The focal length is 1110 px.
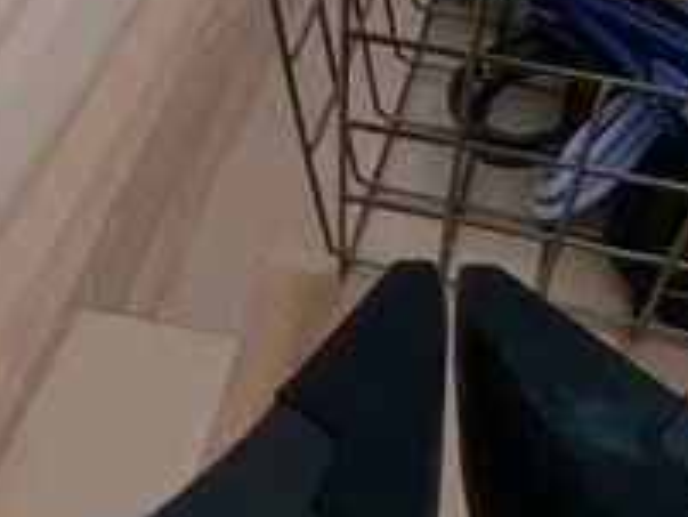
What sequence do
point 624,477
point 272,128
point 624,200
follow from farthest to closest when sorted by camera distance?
point 272,128 > point 624,200 > point 624,477

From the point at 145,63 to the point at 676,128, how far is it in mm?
165

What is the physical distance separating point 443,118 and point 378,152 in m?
0.025

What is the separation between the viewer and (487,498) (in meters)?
0.094

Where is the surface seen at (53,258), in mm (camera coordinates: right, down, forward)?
(-76, -1, 295)

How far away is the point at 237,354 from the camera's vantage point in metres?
0.278

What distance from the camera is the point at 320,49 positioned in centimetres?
35.7

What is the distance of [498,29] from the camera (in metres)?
0.349

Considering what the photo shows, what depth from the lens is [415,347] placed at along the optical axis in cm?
8.6

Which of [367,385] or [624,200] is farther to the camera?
[624,200]

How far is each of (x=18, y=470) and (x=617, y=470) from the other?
211mm

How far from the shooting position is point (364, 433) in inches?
2.82

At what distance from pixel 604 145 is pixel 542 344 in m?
0.213

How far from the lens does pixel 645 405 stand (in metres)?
0.076

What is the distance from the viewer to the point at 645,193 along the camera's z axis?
0.288 m

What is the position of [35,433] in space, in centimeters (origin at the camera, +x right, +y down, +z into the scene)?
(-7.1, 3.9, 26.2)

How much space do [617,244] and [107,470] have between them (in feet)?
0.467

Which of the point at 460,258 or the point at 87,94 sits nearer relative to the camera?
the point at 460,258

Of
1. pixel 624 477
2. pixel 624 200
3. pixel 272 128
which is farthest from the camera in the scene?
pixel 272 128

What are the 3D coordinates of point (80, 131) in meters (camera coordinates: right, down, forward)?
(-0.078, -0.038, 0.326)

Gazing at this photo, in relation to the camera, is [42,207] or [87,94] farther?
[87,94]

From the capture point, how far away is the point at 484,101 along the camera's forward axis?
335 mm

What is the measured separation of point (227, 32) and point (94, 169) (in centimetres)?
7.3
